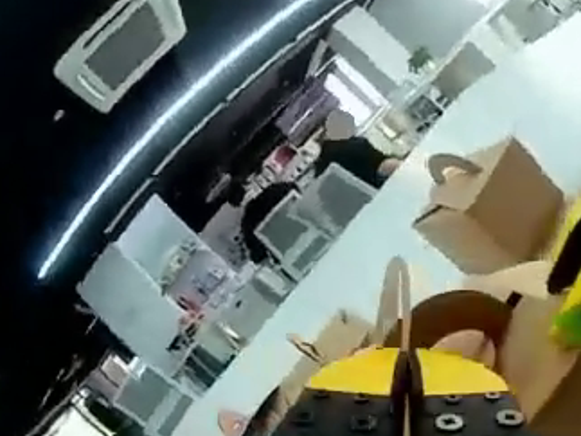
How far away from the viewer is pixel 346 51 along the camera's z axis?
5.33 m

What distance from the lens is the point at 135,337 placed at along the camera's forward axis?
4.54m

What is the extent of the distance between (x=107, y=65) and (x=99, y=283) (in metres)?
3.31

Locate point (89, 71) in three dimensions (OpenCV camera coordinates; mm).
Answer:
(-1399, -878, 2131)

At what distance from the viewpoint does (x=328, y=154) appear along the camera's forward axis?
2.02 meters

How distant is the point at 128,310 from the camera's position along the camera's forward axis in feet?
15.10

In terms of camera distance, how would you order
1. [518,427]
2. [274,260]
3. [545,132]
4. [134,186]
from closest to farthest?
[518,427] < [545,132] < [274,260] < [134,186]

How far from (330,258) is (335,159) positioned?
111.9 cm

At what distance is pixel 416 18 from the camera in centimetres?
491.3

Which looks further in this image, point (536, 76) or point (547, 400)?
point (536, 76)

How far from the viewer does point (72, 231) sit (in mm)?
3768

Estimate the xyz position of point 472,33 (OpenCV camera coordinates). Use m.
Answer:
(1.870, -1.993, 3.386)

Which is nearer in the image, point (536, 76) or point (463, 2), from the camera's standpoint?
point (536, 76)

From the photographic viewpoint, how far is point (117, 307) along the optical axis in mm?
4603

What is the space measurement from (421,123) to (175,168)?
3511mm

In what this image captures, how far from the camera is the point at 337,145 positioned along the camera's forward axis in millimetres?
2000

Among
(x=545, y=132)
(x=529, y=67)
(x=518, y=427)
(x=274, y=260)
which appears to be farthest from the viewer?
(x=274, y=260)

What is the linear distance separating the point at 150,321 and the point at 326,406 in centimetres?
504.3

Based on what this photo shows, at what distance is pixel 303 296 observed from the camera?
0.92 meters

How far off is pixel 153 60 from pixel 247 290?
1.99 meters

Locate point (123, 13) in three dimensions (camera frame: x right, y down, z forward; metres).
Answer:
(-1.128, -1.175, 1.954)

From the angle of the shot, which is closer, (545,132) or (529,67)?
(545,132)

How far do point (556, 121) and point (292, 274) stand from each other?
8.187 feet
